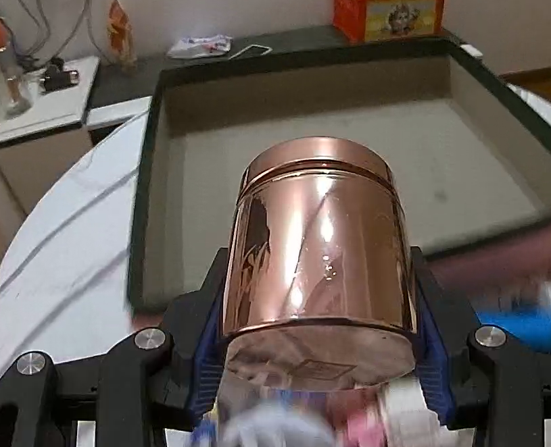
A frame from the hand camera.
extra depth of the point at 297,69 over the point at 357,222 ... 25.8 centimeters
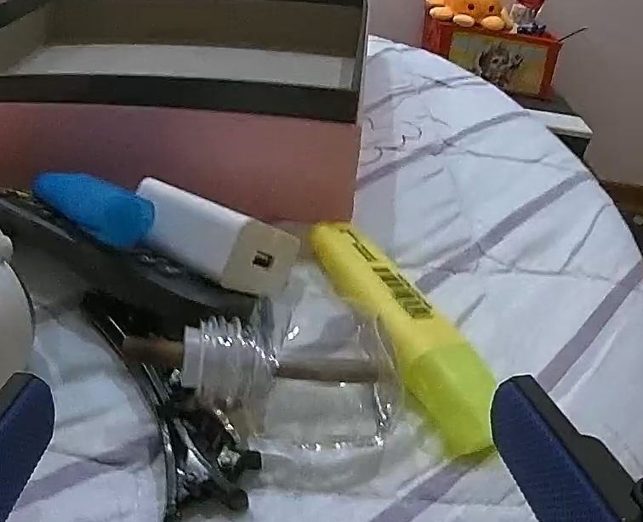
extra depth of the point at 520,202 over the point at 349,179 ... 3.6 centimeters
